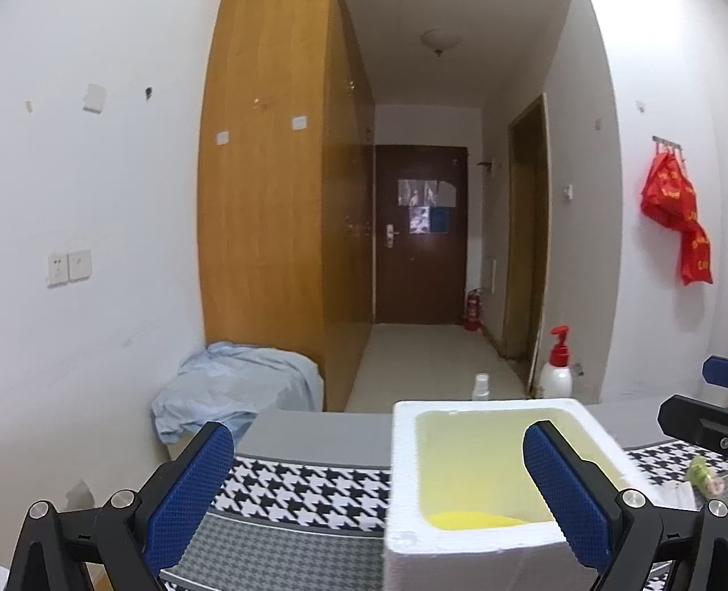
Operator: Which is further into the scene, the spot at (346, 30) or the spot at (273, 488)?
Robot: The spot at (346, 30) is further away.
Operator: distance camera the spot at (149, 471)
Robot: Around 103.2 cm.
Operator: Of the spot at (238, 589) and the spot at (626, 109), which is a longer way from the camera?
Robot: The spot at (626, 109), it's more distant.
Operator: Which is nearest the camera out of the spot at (420, 375) and the spot at (157, 460)?
Robot: I'd say the spot at (157, 460).
